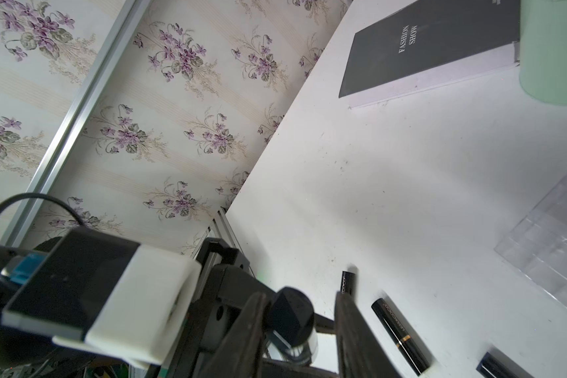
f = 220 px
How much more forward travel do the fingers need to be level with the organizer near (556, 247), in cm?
about 10.9 cm
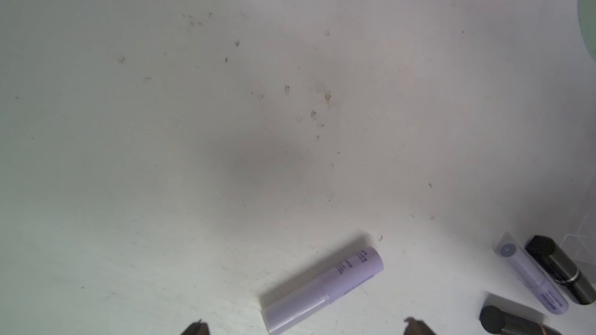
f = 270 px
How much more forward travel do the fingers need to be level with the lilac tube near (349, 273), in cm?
about 6.2 cm
